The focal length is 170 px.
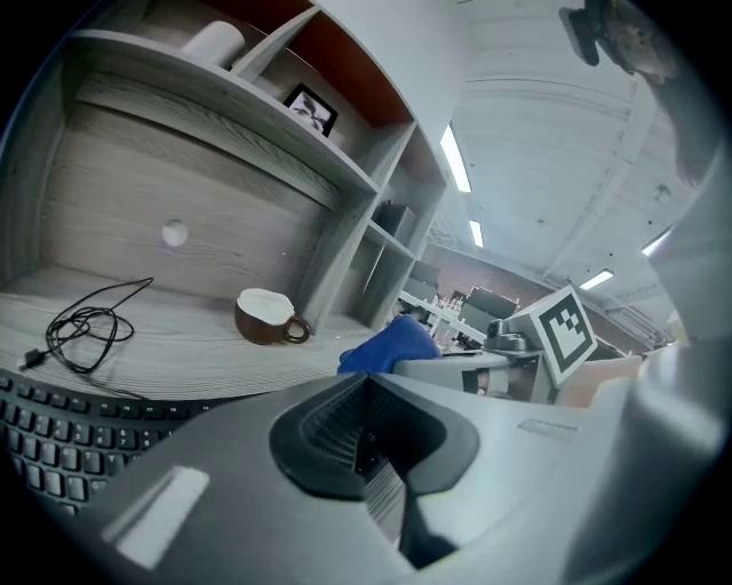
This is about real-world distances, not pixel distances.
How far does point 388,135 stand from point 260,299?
0.47 metres

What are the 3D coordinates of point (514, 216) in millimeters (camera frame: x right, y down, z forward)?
(2741, -1340, 2436)

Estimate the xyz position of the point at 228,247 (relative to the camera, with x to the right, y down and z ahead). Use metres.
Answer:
(-0.275, -0.085, 0.290)

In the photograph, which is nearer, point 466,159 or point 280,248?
point 280,248

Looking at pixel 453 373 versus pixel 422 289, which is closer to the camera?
pixel 453 373

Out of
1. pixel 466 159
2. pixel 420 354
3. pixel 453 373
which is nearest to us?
pixel 453 373

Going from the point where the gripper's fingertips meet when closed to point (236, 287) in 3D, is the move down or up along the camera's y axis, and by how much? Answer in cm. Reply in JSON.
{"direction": "up", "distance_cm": 5.8}

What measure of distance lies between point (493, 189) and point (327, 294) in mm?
3278

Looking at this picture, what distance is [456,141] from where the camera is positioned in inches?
53.84

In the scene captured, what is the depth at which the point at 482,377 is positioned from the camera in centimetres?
11.4

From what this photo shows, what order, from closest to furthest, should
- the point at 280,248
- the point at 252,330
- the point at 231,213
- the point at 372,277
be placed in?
1. the point at 252,330
2. the point at 231,213
3. the point at 280,248
4. the point at 372,277

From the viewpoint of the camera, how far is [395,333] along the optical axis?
0.603ft

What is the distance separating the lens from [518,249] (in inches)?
128.36

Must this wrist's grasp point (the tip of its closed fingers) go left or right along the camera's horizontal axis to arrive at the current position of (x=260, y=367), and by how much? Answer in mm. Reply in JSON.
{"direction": "left", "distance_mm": 157}

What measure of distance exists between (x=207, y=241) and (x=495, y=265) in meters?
5.41

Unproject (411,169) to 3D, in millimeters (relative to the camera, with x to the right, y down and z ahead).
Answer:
(153, -395, 491)

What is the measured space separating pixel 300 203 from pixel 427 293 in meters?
2.53

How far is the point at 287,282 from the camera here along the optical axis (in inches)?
16.28

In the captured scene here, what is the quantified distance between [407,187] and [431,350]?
590 mm

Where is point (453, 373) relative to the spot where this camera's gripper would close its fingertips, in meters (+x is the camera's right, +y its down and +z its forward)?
(0.065, 0.016, 0.015)

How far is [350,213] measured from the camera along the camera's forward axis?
0.36m

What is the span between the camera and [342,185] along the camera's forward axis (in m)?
0.35

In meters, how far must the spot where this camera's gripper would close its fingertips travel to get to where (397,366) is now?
0.06

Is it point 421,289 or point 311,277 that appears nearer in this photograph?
point 311,277

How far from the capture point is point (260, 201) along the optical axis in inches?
11.71

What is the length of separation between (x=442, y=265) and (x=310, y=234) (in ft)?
17.17

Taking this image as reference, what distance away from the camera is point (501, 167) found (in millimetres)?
1709
